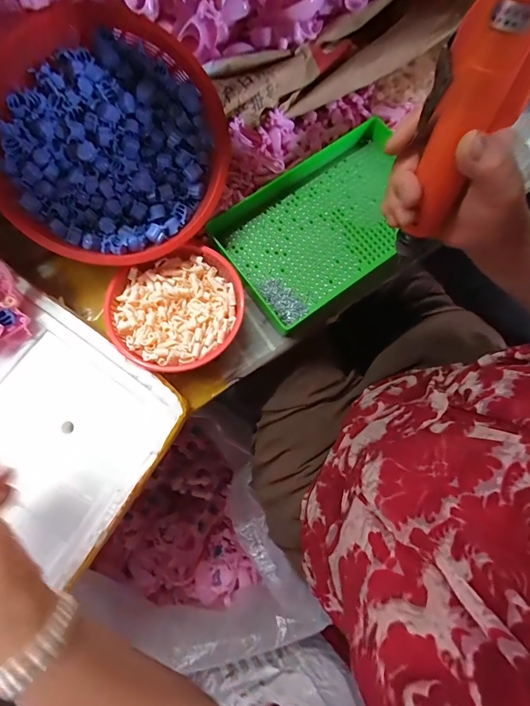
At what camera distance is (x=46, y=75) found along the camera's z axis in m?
0.33

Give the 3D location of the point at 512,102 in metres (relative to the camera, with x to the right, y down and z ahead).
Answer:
(0.132, -0.136, 0.212)

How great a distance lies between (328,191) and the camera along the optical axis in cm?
44.6

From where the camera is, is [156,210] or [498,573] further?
[156,210]

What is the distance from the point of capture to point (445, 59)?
20.8 centimetres

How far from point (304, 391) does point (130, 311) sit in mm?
221

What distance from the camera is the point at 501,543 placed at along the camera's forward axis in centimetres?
20.8

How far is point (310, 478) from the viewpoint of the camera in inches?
17.82

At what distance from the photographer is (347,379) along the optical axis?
507 millimetres

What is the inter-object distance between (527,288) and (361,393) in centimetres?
20.6

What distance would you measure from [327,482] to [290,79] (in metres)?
0.45

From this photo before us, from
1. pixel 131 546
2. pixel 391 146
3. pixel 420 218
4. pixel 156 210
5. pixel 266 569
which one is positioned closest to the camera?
pixel 391 146

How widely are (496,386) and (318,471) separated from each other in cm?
21.4

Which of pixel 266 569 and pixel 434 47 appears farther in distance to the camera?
pixel 266 569

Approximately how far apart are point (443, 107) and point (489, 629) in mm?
271

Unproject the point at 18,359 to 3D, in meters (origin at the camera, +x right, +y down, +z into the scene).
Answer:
(-0.249, 0.006, 0.364)

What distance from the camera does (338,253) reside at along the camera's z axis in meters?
0.43

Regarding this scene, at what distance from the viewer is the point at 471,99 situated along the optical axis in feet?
0.70

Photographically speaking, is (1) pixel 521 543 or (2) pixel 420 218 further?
(2) pixel 420 218

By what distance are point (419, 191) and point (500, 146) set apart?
54 millimetres

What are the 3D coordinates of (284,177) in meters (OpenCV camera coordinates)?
(0.020, -0.198, 0.422)

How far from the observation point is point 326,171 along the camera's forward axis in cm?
44.8

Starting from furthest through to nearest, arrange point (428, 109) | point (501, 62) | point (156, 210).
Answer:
point (156, 210)
point (428, 109)
point (501, 62)
